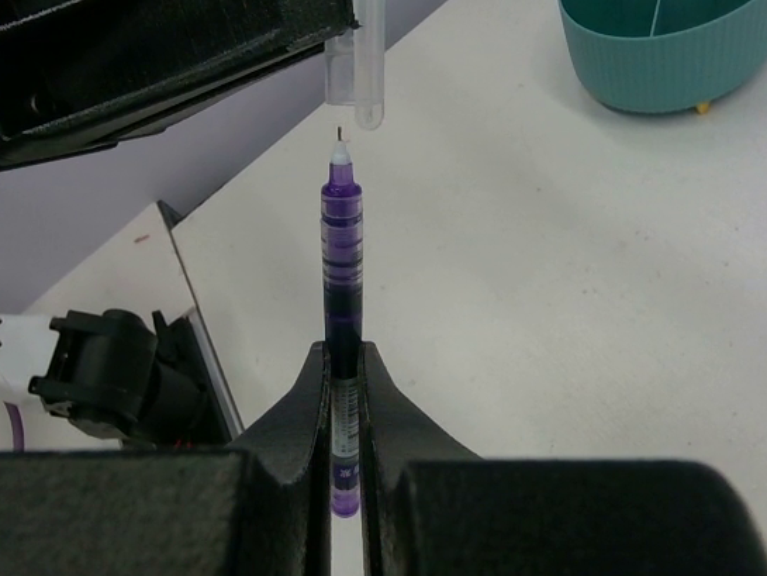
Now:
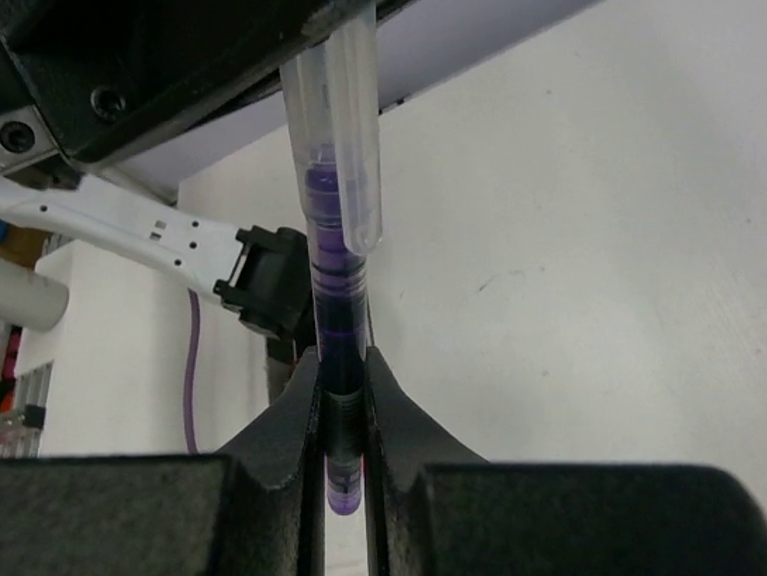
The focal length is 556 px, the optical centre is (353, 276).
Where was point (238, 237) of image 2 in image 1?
[52, 326]
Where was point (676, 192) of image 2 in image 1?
[475, 186]
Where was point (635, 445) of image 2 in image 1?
[514, 416]
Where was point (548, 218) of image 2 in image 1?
[375, 243]
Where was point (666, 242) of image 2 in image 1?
[480, 228]
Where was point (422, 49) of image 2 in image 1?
[228, 137]
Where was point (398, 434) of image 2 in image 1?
on the gripper
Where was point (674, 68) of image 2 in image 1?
[442, 95]
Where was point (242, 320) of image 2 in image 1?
[73, 420]
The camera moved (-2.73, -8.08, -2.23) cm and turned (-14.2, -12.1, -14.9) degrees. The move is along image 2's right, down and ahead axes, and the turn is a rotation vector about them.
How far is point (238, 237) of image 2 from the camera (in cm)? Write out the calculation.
Same point in image 1: (52, 326)
Lens distortion: small
With the camera's turn undone = (52, 326) rotated by (14.2, 12.1, 14.9) degrees = (199, 130)
Parallax in y = 130 - 237 = -107 px
Pixels from centre = 130 - 276 = -146 px
Depth = (focal length * move down - pixels from centre * move ahead) / parallax = (556 * (-8.08) - (-146) * (-2.23)) / (-107) = (-4492.48 - 325.58) / (-107) = -4818.06 / (-107) = 45.0 cm
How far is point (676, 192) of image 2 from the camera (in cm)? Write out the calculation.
Same point in image 1: (475, 186)
Lens distortion: small
With the camera's turn undone = (475, 186) rotated by (14.2, 12.1, 14.9) degrees = (662, 81)
Parallax in y = 81 - 192 = -111 px
Pixels from centre = 81 - 276 = -195 px
Depth = (focal length * move down - pixels from centre * move ahead) / parallax = (556 * (-8.08) - (-195) * (-2.23)) / (-111) = (-4492.48 - 434.85) / (-111) = -4927.33 / (-111) = 44.4 cm
